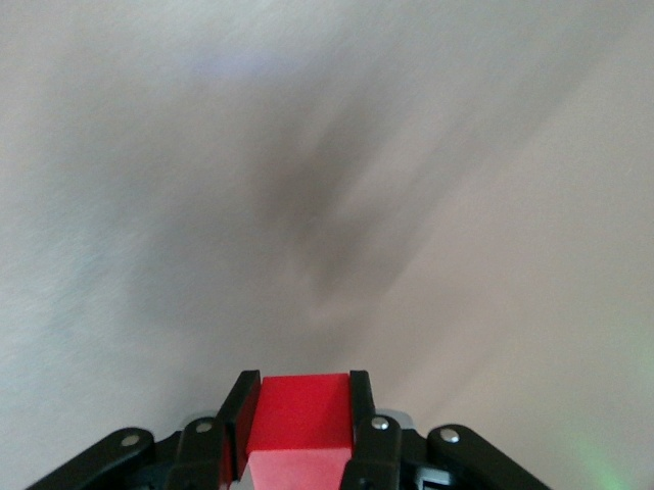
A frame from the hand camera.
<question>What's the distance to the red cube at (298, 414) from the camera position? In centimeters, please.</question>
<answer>Seen from the camera, the red cube at (298, 414) lies at a depth of 13.9 centimeters.</answer>
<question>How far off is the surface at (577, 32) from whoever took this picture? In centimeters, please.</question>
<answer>From where the picture was taken, the surface at (577, 32) is about 17.5 centimeters away.</answer>
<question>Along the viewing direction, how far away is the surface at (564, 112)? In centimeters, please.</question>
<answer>The camera is separated from the surface at (564, 112) by 19.2 centimeters.</answer>
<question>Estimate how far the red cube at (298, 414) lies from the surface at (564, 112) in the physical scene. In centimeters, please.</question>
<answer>The distance of the surface at (564, 112) from the red cube at (298, 414) is about 18.5 centimeters.</answer>
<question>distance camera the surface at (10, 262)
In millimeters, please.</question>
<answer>From the viewpoint of this photo, the surface at (10, 262) is 171 millimeters away.</answer>
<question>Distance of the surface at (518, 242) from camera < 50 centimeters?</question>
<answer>Yes.</answer>
